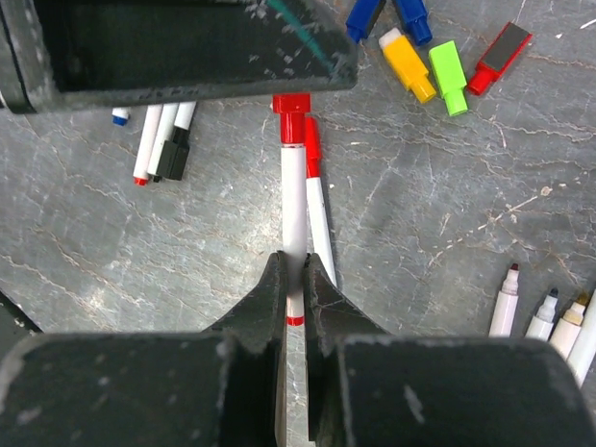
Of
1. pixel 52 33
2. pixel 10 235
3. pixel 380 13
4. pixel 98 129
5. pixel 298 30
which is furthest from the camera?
pixel 10 235

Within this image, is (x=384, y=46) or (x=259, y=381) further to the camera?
(x=384, y=46)

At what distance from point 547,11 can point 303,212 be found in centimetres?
16.4

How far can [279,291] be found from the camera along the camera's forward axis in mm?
103

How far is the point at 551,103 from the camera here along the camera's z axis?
18.3cm

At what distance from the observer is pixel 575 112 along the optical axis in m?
0.18

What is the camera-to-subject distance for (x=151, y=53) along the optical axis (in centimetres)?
9.2

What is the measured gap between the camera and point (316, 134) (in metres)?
0.21

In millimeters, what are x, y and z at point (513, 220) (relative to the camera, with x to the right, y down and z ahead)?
(111, -1, 190)

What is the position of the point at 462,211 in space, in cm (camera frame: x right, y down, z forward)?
(8.7, -0.6, 19.7)

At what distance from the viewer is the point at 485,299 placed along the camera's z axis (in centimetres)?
19.6

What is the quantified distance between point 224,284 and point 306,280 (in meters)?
0.14

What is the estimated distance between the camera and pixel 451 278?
0.20 m

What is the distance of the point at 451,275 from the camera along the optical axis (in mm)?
200

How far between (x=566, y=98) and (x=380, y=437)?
212 mm

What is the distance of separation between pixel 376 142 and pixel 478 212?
0.216 ft

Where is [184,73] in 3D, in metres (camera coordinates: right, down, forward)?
(-0.029, -0.038, 0.095)

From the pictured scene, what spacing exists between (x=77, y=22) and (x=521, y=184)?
0.20 metres

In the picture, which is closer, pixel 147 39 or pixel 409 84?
pixel 147 39

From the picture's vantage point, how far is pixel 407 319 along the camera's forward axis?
20.8 centimetres

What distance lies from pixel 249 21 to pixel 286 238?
73 millimetres

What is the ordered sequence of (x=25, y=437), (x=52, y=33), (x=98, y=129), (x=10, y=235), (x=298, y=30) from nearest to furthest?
1. (x=25, y=437)
2. (x=52, y=33)
3. (x=298, y=30)
4. (x=98, y=129)
5. (x=10, y=235)

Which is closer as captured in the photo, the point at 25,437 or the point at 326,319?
the point at 25,437
